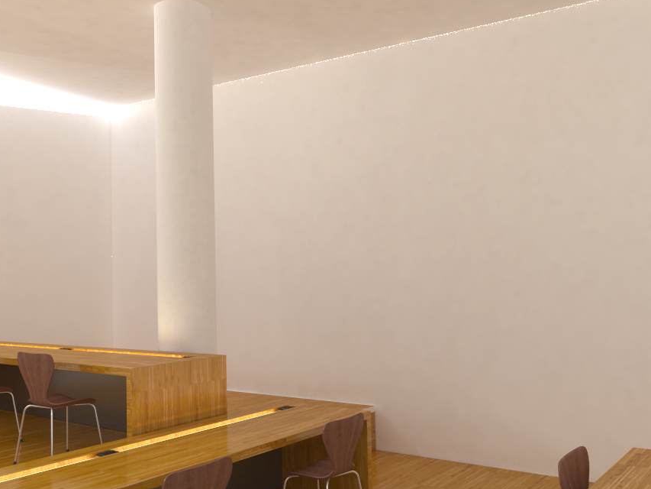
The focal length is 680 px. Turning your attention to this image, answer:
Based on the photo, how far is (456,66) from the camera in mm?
5480

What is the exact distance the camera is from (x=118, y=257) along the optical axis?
8.02 meters

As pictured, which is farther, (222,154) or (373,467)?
(222,154)

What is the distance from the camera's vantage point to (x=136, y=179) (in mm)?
7861

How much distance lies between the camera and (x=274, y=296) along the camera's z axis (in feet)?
21.5

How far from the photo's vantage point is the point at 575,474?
9.43 ft

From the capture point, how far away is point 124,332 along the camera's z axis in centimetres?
791

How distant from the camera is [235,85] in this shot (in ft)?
22.8

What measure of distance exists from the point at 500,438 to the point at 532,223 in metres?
1.65

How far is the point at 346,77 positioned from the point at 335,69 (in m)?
0.16

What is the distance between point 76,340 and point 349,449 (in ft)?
16.0

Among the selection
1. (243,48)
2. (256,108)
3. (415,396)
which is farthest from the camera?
(256,108)

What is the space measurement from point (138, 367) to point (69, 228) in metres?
4.28

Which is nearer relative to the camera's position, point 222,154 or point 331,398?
point 331,398

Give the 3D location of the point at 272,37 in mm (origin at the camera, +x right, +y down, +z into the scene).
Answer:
(-448, -1737, 5693)

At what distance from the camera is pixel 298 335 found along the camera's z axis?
251 inches

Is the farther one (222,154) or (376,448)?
(222,154)

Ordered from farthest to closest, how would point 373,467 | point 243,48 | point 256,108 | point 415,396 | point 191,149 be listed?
point 256,108 > point 243,48 > point 415,396 > point 373,467 > point 191,149

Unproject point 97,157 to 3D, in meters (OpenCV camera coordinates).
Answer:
(-2.70, -1.03, 8.01)

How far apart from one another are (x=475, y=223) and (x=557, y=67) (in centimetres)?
130

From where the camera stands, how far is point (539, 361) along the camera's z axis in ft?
16.4

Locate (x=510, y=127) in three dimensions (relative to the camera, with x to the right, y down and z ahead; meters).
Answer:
(1.41, -0.90, 5.20)

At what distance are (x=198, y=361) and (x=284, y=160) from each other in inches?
109
